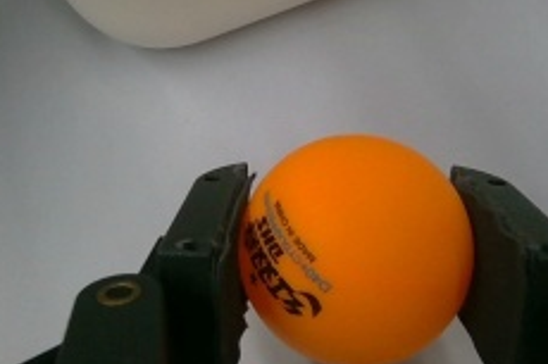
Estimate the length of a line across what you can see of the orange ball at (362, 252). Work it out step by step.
Actual size ≈ 3.2 cm
Edges: (239, 252), (472, 252)
Size in the image = 472 − 239 = 233 px
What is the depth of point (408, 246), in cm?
6.5
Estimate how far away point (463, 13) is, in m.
0.17
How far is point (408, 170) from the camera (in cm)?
7.0
